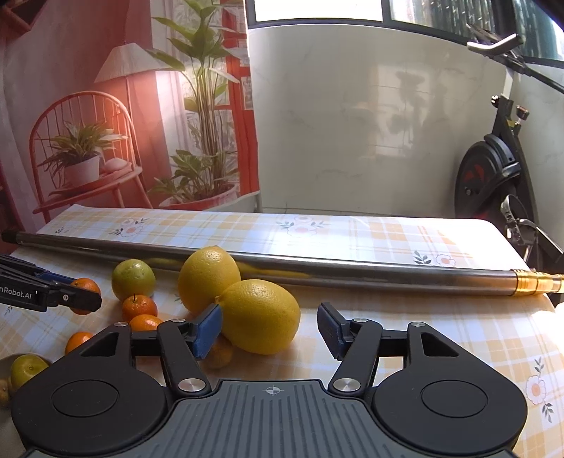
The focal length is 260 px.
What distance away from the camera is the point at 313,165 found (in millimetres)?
1288

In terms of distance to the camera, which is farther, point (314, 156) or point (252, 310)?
point (314, 156)

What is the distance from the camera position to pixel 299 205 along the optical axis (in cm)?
143.8

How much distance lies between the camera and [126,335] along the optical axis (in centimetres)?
7.8

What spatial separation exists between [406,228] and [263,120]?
1070 millimetres

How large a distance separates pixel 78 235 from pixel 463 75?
1.58 m

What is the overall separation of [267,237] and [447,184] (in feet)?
4.21

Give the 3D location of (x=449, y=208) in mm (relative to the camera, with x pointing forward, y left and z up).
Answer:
(1206, -990, 212)

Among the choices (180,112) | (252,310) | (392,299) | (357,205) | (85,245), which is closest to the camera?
(252,310)

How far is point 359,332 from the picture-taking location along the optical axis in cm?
8.9

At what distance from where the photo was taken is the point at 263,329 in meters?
0.17

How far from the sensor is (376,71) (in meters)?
0.95

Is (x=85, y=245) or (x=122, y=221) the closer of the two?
(x=85, y=245)

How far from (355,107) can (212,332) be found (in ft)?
4.15

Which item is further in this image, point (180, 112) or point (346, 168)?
point (346, 168)

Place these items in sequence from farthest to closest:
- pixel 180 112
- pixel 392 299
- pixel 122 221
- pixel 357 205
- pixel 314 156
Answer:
pixel 357 205 > pixel 314 156 > pixel 180 112 > pixel 122 221 > pixel 392 299

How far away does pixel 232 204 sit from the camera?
1.16 meters

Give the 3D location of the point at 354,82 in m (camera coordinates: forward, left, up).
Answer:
(1.011, -0.388, 0.768)

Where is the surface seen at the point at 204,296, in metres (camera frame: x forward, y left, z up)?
(0.207, 0.054, -0.040)

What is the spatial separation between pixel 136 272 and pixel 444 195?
1.46 meters

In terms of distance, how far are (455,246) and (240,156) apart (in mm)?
952

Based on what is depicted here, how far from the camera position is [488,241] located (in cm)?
29.3

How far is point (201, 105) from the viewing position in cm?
88.1
